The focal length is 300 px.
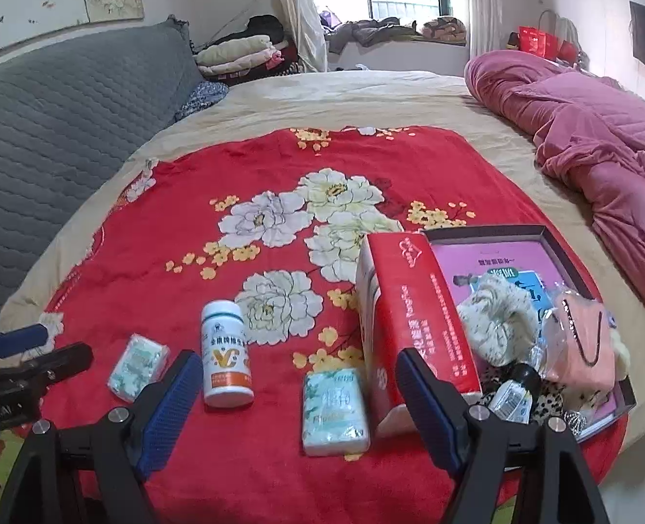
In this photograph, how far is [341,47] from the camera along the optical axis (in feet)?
7.504

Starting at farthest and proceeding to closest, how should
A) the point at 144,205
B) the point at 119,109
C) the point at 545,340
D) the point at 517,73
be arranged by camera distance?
the point at 119,109
the point at 517,73
the point at 144,205
the point at 545,340

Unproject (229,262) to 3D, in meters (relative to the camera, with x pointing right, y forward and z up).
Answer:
(-0.133, 0.416, 0.000)

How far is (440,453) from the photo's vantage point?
70 millimetres

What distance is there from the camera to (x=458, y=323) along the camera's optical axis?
0.733 ft

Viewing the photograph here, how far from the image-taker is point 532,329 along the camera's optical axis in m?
0.210

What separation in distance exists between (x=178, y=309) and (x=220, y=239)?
0.149 meters

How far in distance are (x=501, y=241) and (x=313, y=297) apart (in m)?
0.291

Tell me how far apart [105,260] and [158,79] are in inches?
45.80

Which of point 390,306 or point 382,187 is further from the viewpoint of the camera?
point 382,187

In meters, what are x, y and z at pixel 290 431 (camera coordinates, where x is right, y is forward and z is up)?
(-0.027, 0.234, -0.151)

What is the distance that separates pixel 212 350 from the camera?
268 mm

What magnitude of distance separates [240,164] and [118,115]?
0.704 metres

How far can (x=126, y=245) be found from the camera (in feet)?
1.548

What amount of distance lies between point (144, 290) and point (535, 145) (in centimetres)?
103.4

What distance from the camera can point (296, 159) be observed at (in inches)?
24.35

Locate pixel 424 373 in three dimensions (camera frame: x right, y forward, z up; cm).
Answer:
(3.7, 9.7, -3.9)

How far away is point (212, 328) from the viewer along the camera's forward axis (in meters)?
0.285

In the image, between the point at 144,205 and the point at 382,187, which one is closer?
the point at 382,187

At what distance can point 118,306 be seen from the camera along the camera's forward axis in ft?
1.177

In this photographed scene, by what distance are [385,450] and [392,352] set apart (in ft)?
0.305

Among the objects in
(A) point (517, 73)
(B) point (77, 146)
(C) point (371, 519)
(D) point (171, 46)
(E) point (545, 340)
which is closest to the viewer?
(C) point (371, 519)

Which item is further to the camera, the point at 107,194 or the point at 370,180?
the point at 107,194
